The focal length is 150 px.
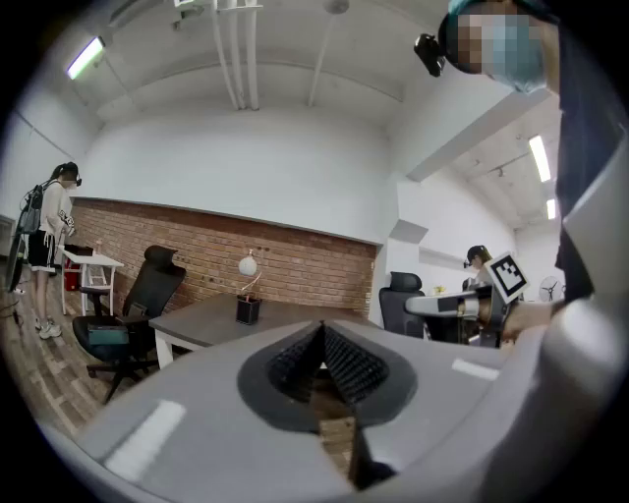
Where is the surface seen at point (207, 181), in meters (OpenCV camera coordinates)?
(-0.988, -0.629, 1.097)

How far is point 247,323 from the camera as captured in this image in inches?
25.70

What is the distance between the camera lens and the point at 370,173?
1456 millimetres

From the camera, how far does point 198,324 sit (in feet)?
1.652

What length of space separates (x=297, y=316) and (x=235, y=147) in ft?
5.338

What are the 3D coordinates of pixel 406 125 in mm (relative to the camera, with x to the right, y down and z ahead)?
(1032, -1441, 1238)

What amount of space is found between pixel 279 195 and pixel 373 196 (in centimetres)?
93.7

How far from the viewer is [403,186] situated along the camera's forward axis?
4.108 ft

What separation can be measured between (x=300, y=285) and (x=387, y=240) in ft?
3.004

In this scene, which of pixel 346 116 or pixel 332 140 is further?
pixel 346 116

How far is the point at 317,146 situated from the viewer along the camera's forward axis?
1.367m

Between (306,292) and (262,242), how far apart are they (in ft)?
1.936

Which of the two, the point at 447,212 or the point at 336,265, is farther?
the point at 447,212

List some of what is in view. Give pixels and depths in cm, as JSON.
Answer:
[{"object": "table", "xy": [198, 319], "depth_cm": 54.6}, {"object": "lamp", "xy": [248, 264], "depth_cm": 99.9}, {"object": "pen holder", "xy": [248, 311], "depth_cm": 66.2}]

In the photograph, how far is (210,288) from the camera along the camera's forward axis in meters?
1.116

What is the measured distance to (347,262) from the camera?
55.33 inches

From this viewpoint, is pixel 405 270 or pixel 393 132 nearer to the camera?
pixel 405 270

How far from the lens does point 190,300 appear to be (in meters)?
1.054
